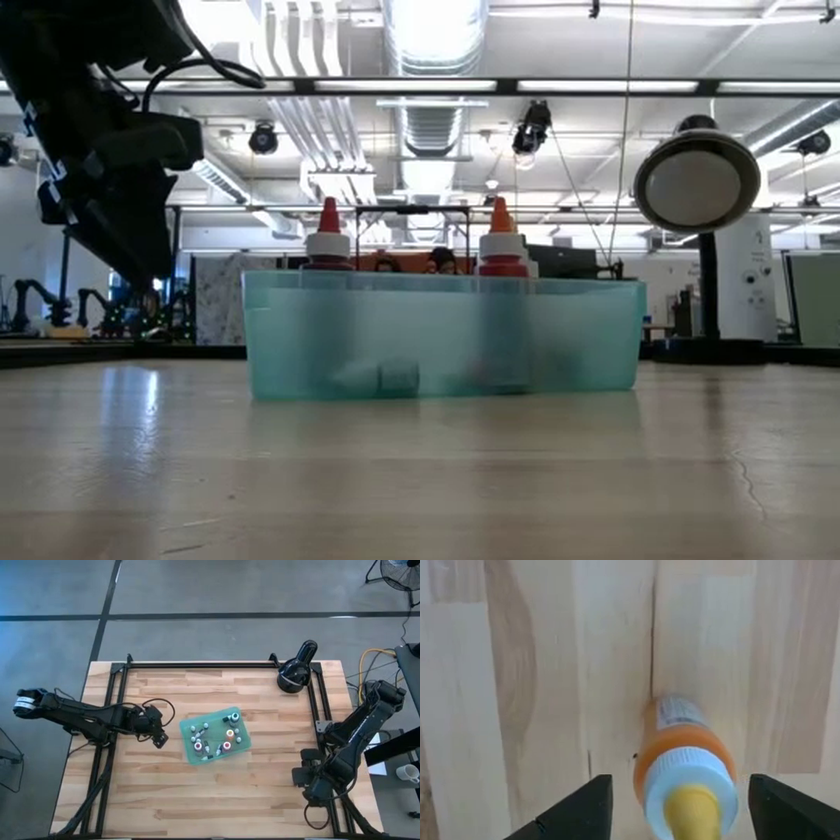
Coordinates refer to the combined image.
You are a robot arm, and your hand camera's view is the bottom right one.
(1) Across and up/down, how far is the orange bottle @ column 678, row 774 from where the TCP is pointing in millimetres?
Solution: To line the gripper up with the orange bottle @ column 678, row 774, it should move 4 mm left and 11 mm up.
